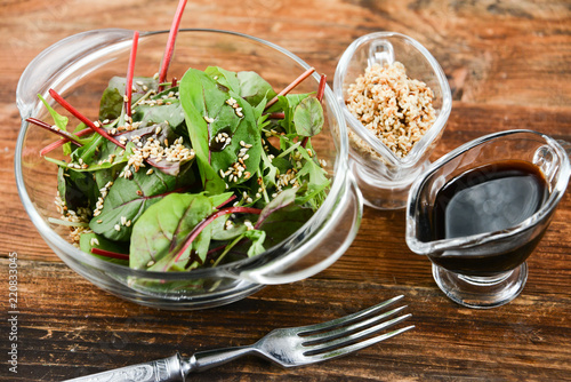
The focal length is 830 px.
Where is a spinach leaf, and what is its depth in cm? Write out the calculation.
Position in the image: (216, 122)
Opposite edges: (193, 69), (238, 183)
Apparent size = sqrt((238 - 193)**2 + (183 - 69)**2) = 123 px
Real size ~ 6.6 cm
Distance from the camera = focal length * real size / apparent size = 830 * 6.6 / 123 = 44.5 cm
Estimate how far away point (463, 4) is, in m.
0.62
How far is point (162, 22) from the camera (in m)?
0.61
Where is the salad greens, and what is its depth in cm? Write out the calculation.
Position in the image: (187, 169)
Opposite edges: (57, 188), (315, 153)
Apparent size = sqrt((315 - 57)**2 + (188 - 153)**2) = 260 px
Real size ~ 14.1 cm
Distance from the camera = focal length * real size / apparent size = 830 * 14.1 / 260 = 45.0 cm
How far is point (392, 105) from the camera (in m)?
0.52
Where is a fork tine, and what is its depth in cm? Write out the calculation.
Position in the image: (346, 318)
Opposite edges: (298, 334), (403, 296)
Apparent size = sqrt((403 - 298)**2 + (334 - 296)**2) = 112 px
Real size ~ 6.5 cm
Distance from the camera = focal length * real size / apparent size = 830 * 6.5 / 112 = 48.2 cm
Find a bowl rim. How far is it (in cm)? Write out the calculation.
Position in the image: (210, 271)
Opposite edges: (18, 191), (347, 161)
Apparent size = sqrt((347 - 18)**2 + (191 - 161)**2) = 330 px
Real size ~ 17.3 cm
Distance from the camera = focal length * real size / apparent size = 830 * 17.3 / 330 = 43.5 cm
